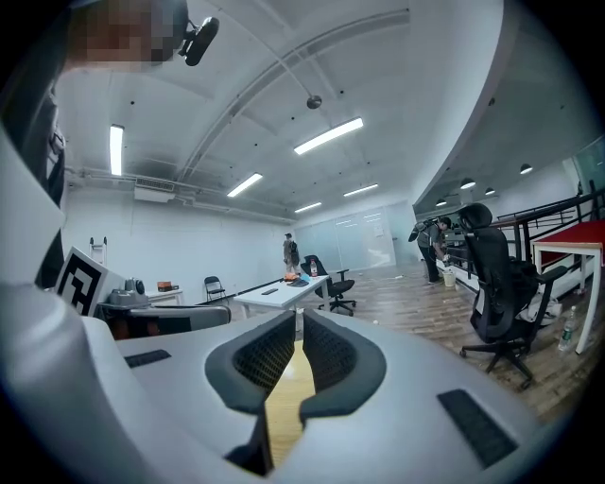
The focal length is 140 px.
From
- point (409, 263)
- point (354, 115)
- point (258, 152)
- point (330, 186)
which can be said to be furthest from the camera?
point (330, 186)

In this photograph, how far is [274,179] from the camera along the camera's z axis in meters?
4.678

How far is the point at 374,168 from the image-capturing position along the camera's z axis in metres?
4.670

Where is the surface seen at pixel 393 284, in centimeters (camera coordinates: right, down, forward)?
(219.3, 104.9, 293.7)

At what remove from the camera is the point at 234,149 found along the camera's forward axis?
9.618 ft

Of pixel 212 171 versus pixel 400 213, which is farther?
pixel 400 213

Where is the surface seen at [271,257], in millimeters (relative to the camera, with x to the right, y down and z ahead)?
(-1234, 770, 5995)

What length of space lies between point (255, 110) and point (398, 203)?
5573 mm

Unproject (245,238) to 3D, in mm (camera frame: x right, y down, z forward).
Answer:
(-2059, -34, 5110)

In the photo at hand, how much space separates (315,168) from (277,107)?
2538 mm

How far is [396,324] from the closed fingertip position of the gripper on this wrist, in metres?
2.060

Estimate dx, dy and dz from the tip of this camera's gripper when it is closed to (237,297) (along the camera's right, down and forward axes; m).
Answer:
(-0.589, 0.495, 1.130)

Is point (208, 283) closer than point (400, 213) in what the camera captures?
Yes

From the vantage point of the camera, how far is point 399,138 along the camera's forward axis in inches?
118.79

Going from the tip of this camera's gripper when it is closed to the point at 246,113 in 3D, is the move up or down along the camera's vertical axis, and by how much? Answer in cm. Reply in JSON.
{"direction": "up", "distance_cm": 239.3}

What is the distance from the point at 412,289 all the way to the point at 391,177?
464.3 cm

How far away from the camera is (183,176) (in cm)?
276.4

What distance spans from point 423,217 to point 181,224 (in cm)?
953.3

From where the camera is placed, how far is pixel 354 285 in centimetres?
361.7

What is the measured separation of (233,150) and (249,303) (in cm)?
347.0

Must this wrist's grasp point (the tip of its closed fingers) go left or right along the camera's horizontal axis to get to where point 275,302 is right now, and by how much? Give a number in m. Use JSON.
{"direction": "left", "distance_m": 0.178}

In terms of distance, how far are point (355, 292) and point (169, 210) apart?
527.9 centimetres

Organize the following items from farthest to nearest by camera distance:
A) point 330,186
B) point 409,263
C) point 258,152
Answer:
point 330,186, point 409,263, point 258,152

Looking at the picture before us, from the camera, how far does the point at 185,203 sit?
315.5cm

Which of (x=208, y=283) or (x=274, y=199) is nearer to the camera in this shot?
(x=208, y=283)

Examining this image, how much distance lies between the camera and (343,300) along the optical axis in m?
2.715

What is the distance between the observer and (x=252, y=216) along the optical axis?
5602 mm
